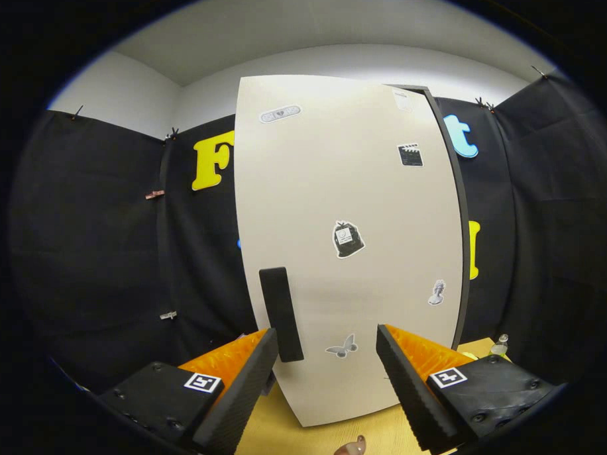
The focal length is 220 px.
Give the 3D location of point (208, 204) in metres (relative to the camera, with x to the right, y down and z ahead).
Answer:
(-0.422, -0.121, 0.897)

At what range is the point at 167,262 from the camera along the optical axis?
91.0 centimetres

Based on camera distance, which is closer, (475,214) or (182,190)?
(475,214)

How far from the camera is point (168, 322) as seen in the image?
829 mm

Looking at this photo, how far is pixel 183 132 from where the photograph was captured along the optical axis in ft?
3.186

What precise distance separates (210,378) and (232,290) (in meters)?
0.864

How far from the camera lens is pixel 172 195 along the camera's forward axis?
94.7cm

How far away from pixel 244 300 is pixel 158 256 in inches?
20.36

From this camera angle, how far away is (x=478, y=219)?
0.751 m

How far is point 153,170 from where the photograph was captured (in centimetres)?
93.9

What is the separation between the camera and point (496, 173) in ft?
2.334

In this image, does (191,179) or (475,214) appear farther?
(191,179)

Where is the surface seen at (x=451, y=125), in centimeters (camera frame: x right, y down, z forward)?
(70.0, -59.3, 76.6)

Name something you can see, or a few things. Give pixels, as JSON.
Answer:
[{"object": "black vertical handle", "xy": [281, 314]}, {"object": "small clear bottle", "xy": [499, 346]}, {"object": "wooden table", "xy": [293, 442]}]

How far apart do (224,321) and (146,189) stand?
844 mm

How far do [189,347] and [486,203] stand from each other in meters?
1.677

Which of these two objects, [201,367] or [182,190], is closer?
[201,367]

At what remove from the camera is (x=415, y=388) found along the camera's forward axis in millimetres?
56
